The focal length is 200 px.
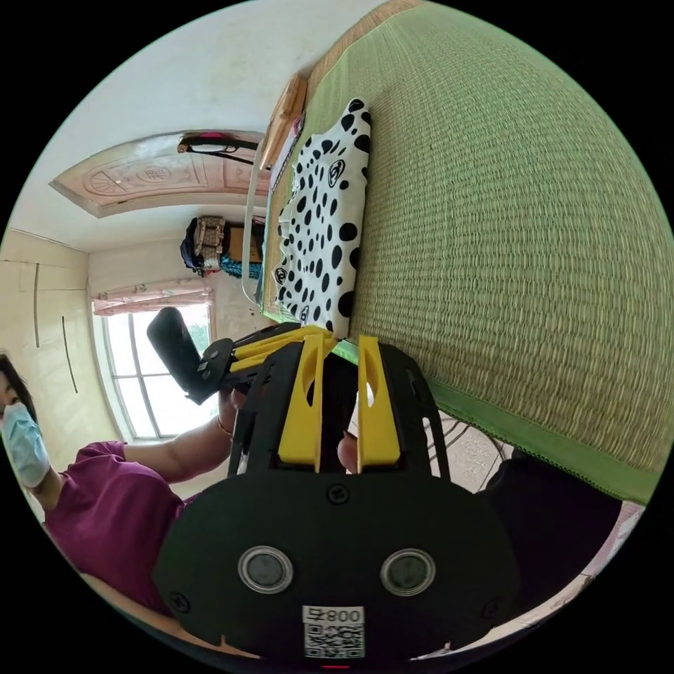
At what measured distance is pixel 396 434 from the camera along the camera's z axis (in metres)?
0.067

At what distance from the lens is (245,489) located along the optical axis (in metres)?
0.043

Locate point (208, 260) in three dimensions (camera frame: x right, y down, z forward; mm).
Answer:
(-1364, -859, 1665)

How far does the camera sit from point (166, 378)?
242.2cm

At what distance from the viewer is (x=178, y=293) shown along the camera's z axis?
2.090m

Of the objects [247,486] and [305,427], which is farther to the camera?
[305,427]

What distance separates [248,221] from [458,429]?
4.342 feet

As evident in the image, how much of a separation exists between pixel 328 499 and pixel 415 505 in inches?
0.95

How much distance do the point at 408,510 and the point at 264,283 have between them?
0.838m

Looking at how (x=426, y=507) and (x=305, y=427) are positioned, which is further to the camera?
(x=305, y=427)

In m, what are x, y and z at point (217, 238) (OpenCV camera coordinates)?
(-1.255, -1.071, 1.618)

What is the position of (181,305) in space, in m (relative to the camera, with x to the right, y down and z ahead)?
(-2.159, -0.521, 2.143)

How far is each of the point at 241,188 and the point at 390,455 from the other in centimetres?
207.4

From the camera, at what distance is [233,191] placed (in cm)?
131.3

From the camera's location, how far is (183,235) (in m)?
1.870

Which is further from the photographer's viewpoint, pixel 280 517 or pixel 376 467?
pixel 376 467

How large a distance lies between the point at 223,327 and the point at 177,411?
1823 millimetres

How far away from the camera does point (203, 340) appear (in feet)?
8.479

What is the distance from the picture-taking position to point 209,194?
4.153 feet

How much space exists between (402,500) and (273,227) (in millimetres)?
770

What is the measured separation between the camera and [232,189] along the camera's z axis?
4.222ft
